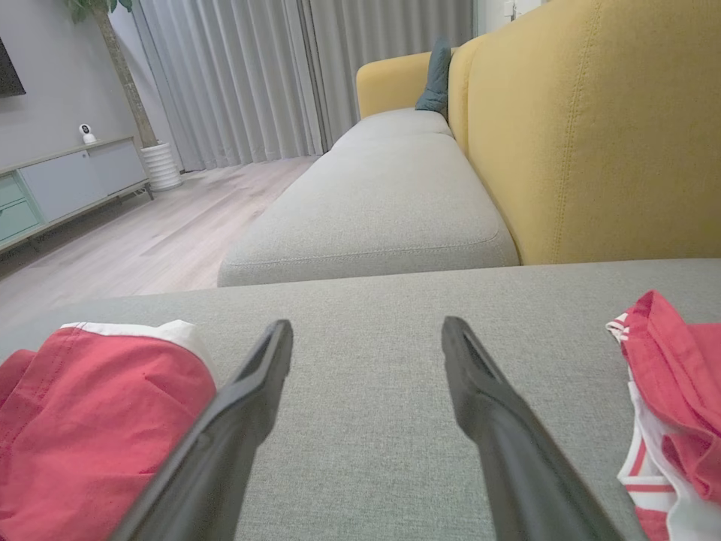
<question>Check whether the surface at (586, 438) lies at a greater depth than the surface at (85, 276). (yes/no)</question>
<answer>no</answer>
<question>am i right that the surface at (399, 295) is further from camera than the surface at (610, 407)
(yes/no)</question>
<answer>yes</answer>
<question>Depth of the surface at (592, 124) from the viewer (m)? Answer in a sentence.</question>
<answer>From where the picture was taken, the surface at (592, 124) is about 0.457 metres away.</answer>
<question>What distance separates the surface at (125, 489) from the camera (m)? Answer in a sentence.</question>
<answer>The distance from the camera to the surface at (125, 489) comes out to 0.196 metres.</answer>
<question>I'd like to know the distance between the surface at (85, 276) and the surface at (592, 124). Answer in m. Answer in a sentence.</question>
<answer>From the surface at (85, 276) to the surface at (592, 124) it is 2.016 metres.</answer>
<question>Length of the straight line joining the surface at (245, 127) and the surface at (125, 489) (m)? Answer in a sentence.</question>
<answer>A straight line from the surface at (245, 127) to the surface at (125, 489) would be 4.031 metres long.</answer>
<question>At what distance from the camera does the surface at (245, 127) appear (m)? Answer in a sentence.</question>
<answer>In this image, the depth of the surface at (245, 127) is roughly 3.783 metres.</answer>
